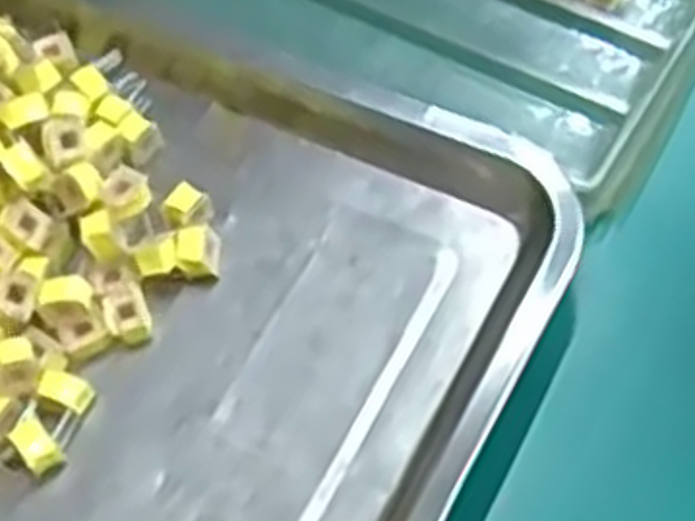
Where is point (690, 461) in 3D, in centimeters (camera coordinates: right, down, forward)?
(11.4, 6.6, 41.1)

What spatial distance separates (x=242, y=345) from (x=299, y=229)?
49 mm

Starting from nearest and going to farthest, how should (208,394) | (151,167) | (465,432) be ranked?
(465,432) → (208,394) → (151,167)

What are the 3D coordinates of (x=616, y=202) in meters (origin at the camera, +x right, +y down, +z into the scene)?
(0.100, -0.022, 0.454)

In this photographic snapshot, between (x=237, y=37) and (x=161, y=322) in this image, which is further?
(x=237, y=37)

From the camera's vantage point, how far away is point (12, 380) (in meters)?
0.42

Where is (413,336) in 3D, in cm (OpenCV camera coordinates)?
(2.3, 2.6, 43.3)

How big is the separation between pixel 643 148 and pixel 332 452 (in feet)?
0.54

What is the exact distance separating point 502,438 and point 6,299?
0.17 metres

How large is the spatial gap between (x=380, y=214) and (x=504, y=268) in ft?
0.17

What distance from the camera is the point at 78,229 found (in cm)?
44.3

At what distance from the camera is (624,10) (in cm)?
49.8

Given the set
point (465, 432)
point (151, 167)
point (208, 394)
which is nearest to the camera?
point (465, 432)

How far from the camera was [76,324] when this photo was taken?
0.44m

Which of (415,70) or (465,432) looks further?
(415,70)

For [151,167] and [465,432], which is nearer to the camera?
[465,432]

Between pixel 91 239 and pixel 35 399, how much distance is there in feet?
0.19

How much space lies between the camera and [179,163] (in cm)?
48.2

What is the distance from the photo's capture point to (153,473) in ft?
1.39

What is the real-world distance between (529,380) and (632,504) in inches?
2.08

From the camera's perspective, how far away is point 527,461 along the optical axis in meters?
0.41

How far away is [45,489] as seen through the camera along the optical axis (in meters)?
0.42

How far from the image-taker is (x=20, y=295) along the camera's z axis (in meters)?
0.43
